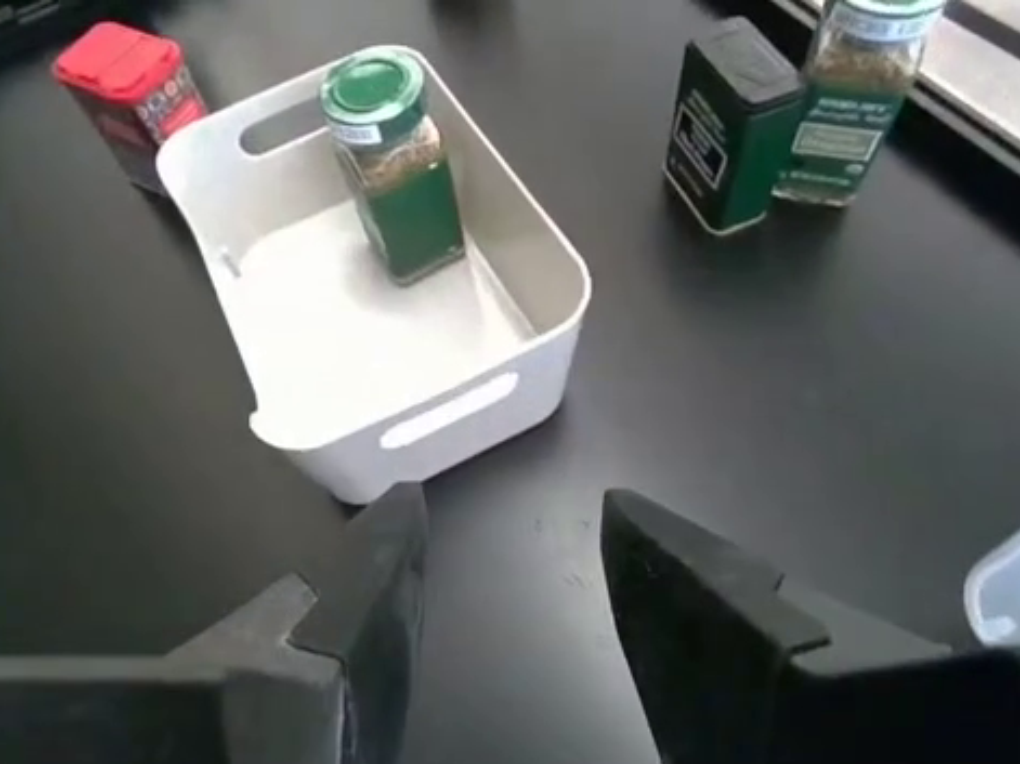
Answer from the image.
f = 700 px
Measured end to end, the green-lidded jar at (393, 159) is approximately 4.3 inches.
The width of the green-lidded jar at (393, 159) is 1.8 inches.
